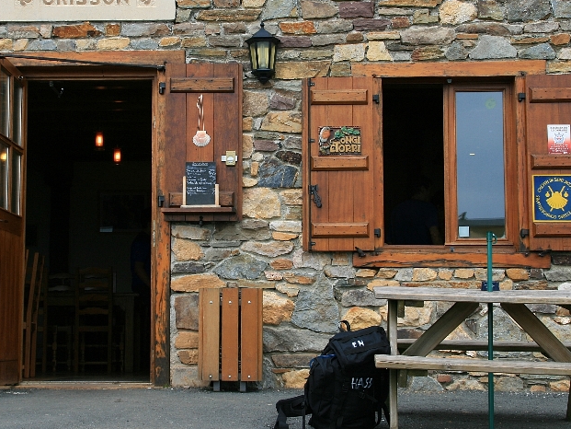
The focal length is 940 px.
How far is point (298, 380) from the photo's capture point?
6888 mm

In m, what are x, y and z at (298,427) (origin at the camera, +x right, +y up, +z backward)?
(0.07, -1.15, -5.12)

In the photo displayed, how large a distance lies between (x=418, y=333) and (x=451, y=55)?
211 centimetres

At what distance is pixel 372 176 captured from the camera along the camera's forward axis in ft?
23.0

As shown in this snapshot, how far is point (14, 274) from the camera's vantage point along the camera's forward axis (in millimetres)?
6985

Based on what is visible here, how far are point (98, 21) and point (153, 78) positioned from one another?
0.60 m

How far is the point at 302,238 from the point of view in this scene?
6990 mm

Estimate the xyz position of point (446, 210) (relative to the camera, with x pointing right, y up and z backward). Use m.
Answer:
(1.21, 0.03, -7.16)

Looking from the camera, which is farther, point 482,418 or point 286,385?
point 286,385

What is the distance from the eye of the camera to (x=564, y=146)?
23.0 feet

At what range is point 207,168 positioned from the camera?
22.9 ft

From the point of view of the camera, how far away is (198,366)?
6763 mm

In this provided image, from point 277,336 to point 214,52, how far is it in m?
2.20

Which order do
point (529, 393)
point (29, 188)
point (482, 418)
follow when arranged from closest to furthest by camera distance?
point (482, 418) < point (529, 393) < point (29, 188)

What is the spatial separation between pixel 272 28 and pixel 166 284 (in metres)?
2.09

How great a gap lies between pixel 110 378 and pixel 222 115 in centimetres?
252

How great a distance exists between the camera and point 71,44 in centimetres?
713

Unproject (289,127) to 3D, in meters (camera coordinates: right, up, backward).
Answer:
(0.03, 0.65, -7.07)

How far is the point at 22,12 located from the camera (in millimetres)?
7107

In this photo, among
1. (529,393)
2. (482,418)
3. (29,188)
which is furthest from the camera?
(29,188)

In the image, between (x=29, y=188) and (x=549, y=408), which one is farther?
(x=29, y=188)

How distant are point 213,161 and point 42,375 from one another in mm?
3541

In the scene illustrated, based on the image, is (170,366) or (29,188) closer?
(170,366)
